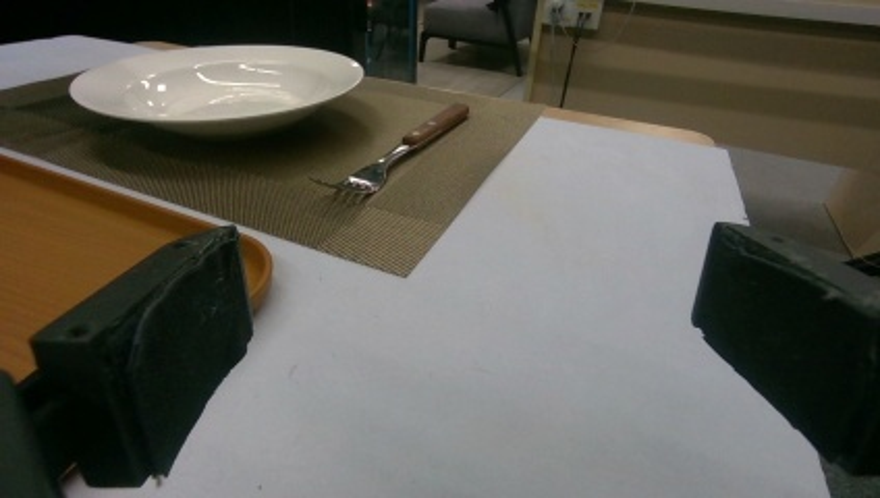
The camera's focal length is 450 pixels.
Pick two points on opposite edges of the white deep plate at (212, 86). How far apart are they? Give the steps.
Actual size ~ 19.3 cm
Edges: (69, 90), (349, 90)
Size in the image = 349 - 69 = 280 px
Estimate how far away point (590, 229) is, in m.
0.260
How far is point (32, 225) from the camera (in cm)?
23.3
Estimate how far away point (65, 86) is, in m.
0.432
